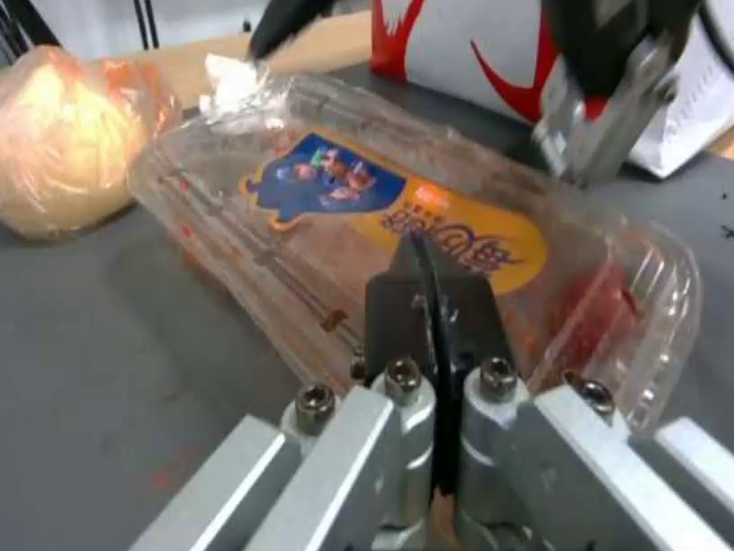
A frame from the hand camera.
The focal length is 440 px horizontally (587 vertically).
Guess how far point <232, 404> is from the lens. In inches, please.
Close to 5.7 inches.
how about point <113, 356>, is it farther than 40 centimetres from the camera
no
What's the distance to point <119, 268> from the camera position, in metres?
0.201 metres from the camera.
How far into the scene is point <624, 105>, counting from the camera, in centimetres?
It's roughly 12.9 centimetres from the lens.
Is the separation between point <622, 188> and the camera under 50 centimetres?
yes
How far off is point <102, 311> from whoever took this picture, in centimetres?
The camera is 18.0 centimetres from point <102, 311>.
